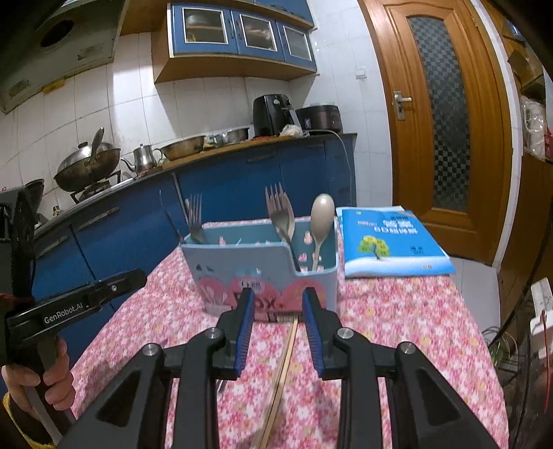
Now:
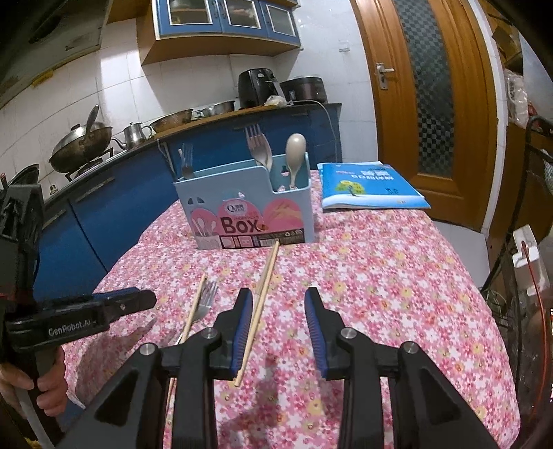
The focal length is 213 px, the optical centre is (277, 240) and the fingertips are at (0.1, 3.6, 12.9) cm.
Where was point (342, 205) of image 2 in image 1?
[367, 273]
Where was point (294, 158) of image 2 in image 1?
[320, 225]
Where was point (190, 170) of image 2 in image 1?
[198, 227]
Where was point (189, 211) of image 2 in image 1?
[198, 277]
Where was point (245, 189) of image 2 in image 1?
[263, 266]
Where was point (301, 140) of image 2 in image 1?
[328, 202]
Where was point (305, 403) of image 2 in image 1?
out of view
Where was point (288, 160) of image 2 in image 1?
[313, 228]
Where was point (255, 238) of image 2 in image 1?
[272, 315]
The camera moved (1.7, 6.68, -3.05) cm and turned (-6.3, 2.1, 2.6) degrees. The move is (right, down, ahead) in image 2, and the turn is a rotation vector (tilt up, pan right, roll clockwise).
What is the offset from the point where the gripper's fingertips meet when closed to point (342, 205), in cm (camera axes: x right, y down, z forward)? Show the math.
Same point in image 1: (367, 273)
Lens distortion: too large to triangulate
Estimated depth ≈ 33.0 cm
Right of the camera ≈ 10.6 cm
Down from the camera ≈ -5.7 cm
From the fingertips = (right, down, depth) − fingertips = (10.6, -5.7, 33.0) − (0.1, 3.6, 12.9) = (10.5, -9.3, 20.1) cm
Between the fingers? no
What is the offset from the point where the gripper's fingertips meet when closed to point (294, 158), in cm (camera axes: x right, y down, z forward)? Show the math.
Same point in image 1: (320, 225)
Lens distortion: too large to triangulate
Estimated depth ≈ 27.4 cm
Right of the camera ≈ 2.3 cm
Down from the camera ≈ -11.2 cm
From the fingertips = (right, down, depth) − fingertips = (2.3, -11.2, 27.4) − (0.1, 3.6, 12.9) = (2.2, -14.8, 14.5) cm
Between the fingers? no
